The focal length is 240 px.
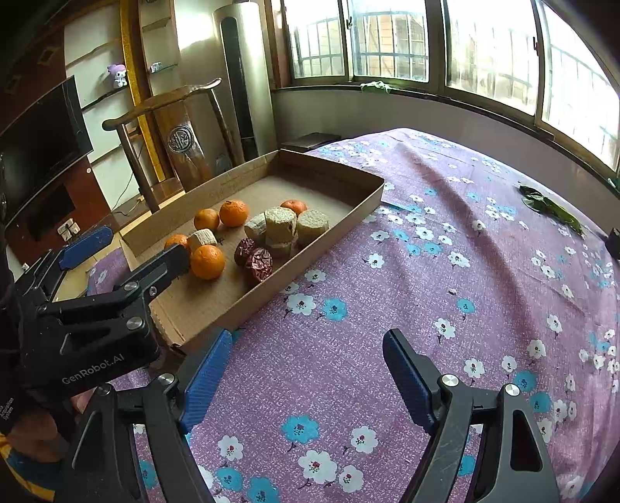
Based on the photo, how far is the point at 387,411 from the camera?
13.6 centimetres

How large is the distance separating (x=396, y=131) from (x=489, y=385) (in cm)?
68.1

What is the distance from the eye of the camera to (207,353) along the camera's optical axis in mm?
88

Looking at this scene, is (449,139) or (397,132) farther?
(449,139)

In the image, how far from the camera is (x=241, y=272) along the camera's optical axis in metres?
0.24

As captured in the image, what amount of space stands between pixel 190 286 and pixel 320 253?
0.14 metres

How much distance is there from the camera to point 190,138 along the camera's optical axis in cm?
67.8

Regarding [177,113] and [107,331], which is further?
[177,113]

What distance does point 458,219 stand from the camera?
28.0cm

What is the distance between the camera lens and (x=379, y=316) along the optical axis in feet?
0.64

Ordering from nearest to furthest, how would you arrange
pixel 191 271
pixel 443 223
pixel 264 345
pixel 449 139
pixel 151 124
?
pixel 264 345 < pixel 191 271 < pixel 443 223 < pixel 449 139 < pixel 151 124

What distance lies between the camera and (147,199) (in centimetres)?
63.5

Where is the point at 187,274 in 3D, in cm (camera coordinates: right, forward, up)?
(-13.2, 24.0, -0.9)

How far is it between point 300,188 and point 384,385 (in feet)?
0.96

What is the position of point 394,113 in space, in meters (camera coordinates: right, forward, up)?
(0.526, 1.135, 0.921)

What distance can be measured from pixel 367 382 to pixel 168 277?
0.15m

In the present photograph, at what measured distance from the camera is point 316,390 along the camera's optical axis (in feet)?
0.51

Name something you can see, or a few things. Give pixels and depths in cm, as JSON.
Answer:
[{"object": "bare purple flowered tablecloth", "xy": [446, 240], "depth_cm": 25.4}]
